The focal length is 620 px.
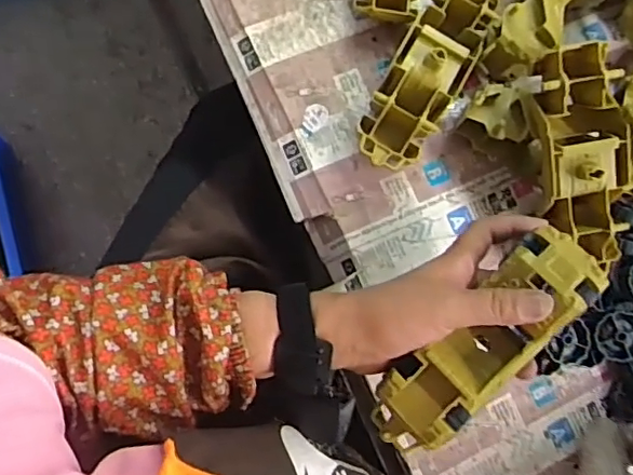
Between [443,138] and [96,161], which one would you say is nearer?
[443,138]

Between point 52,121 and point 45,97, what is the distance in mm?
47

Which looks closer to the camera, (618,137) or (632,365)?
(618,137)

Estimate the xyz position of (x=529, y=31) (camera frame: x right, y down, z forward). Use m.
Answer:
(0.170, -0.164, 0.497)

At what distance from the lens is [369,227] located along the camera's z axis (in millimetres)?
505

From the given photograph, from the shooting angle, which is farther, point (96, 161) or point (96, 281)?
point (96, 161)

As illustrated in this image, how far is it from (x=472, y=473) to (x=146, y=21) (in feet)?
3.425

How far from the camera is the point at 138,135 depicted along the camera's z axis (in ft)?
3.983

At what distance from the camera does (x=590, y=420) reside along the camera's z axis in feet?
1.669

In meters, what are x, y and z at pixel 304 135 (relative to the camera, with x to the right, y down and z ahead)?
(-0.010, -0.084, 0.512)

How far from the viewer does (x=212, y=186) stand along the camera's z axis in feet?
1.947

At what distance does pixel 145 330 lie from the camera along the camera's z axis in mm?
365

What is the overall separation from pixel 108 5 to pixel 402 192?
93.1 cm

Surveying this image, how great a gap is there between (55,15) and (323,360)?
1.080m

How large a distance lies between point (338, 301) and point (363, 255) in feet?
0.403

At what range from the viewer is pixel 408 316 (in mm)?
376

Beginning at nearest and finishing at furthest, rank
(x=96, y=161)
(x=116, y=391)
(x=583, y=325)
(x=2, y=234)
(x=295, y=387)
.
1. (x=116, y=391)
2. (x=295, y=387)
3. (x=583, y=325)
4. (x=2, y=234)
5. (x=96, y=161)

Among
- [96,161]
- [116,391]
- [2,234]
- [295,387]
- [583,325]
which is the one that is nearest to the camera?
[116,391]

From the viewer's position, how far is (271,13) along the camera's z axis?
52.4cm

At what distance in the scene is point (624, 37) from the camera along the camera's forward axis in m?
0.527

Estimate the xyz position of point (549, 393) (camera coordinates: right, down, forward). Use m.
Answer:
(0.192, 0.128, 0.513)

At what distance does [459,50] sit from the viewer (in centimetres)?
48.9

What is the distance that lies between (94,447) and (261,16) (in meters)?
0.356
